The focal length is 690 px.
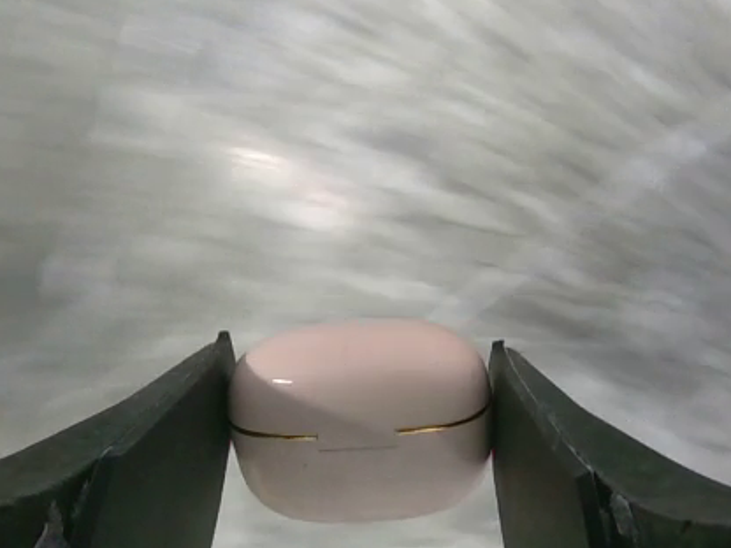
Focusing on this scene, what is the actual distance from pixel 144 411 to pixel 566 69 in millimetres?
161

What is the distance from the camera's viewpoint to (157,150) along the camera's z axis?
0.248 m

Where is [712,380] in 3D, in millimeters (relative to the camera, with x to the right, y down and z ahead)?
(112, 34, 219)

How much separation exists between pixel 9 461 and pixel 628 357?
0.190 metres

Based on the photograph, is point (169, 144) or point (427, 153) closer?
point (427, 153)

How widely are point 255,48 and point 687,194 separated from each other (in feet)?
0.475

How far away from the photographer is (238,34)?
22.9cm

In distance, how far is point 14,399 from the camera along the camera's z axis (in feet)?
0.971

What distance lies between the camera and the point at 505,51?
0.209 meters

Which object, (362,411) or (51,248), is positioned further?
(51,248)

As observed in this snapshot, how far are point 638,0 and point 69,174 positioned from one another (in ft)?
0.668

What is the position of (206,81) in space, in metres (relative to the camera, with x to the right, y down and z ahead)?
(-0.054, -0.065, 0.236)

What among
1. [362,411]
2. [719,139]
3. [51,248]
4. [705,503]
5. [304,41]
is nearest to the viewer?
[705,503]

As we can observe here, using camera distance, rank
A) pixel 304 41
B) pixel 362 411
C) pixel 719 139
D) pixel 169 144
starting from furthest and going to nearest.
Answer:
pixel 169 144 → pixel 304 41 → pixel 719 139 → pixel 362 411

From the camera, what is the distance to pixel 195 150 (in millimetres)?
244

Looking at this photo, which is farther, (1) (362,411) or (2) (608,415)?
(2) (608,415)

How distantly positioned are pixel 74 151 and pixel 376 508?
18.8cm

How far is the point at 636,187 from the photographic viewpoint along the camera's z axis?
0.210 m

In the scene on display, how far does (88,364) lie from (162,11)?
0.140 metres

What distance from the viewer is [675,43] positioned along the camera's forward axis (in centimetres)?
19.7

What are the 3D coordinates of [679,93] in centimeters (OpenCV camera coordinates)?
(9.2, -5.3, 20.0)

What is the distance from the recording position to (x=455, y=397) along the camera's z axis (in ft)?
0.422

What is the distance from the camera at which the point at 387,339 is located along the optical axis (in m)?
0.134
